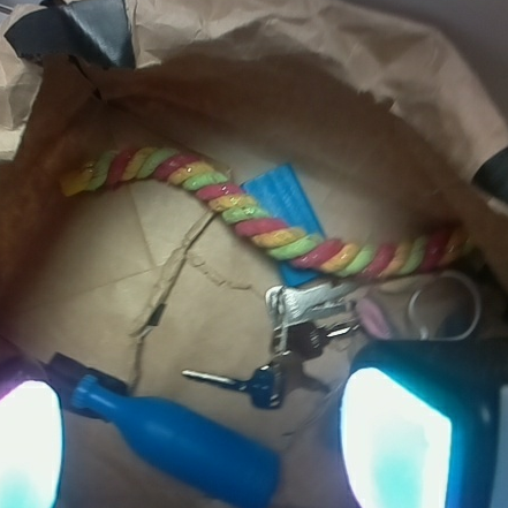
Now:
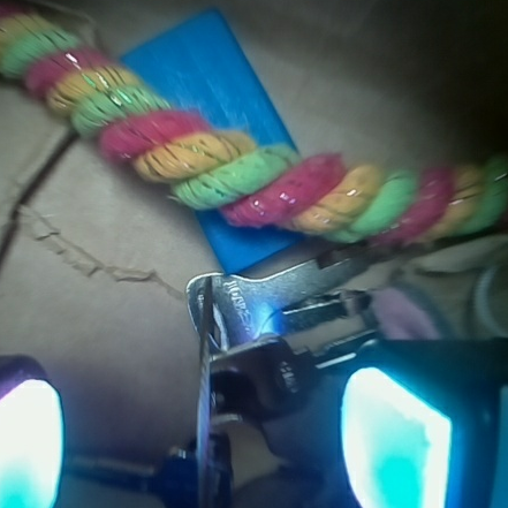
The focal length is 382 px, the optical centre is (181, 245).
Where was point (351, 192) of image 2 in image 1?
[344, 255]
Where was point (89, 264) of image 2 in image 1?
[219, 279]
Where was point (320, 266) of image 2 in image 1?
[332, 287]
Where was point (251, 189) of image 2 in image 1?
[302, 253]
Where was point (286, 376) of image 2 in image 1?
[312, 338]
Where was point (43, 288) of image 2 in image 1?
[196, 289]
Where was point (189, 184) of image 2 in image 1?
[276, 250]
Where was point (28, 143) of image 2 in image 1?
[191, 219]
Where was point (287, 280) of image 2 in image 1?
[316, 292]
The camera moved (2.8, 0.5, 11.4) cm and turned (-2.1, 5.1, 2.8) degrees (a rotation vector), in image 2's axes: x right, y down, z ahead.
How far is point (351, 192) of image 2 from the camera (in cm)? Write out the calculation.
Same point in image 1: (344, 255)
Lens distortion: small
Corrected for the turn = (344, 255) rotated by (2.1, -5.1, -2.8) degrees = (305, 234)
Disparity in x = 305 − 351 = -46 px
Pixels from centre = 305 − 181 = 124 px
Depth = (focal length × move right − pixels from centre × move ahead) / disparity = (382 × 2.8 − 124 × 11.4) / (-46) = (1069.6 − 1413.6) / (-46) = -344 / (-46) = 7.5 cm
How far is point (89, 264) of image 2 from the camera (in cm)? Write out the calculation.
Same point in image 1: (219, 279)
Lens distortion: small
Corrected for the turn = (219, 279) rotated by (2.1, -5.1, -2.8) degrees = (186, 264)
Disparity in x = 186 − 89 = 97 px
Pixels from centre = 186 − 181 = 5 px
Depth = (focal length × move right − pixels from centre × move ahead) / disparity = (382 × 2.8 − 5 × 11.4) / 97 = (1069.6 − 57) / 97 = 1012.6 / 97 = 10.4 cm
